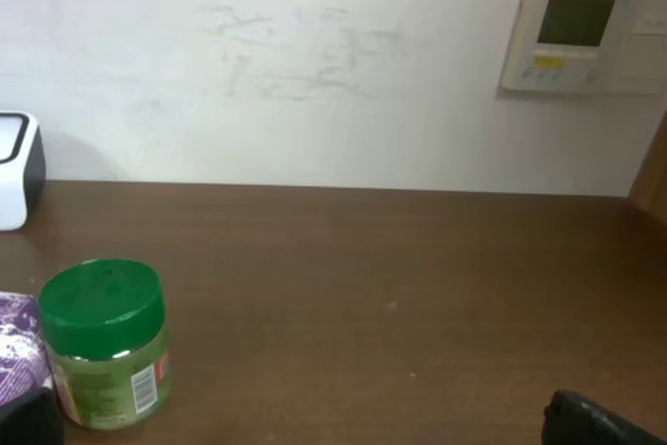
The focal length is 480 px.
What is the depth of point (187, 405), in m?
0.308
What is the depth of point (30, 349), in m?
0.271
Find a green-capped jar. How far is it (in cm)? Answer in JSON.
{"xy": [102, 297], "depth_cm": 26.7}
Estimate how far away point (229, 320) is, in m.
0.387
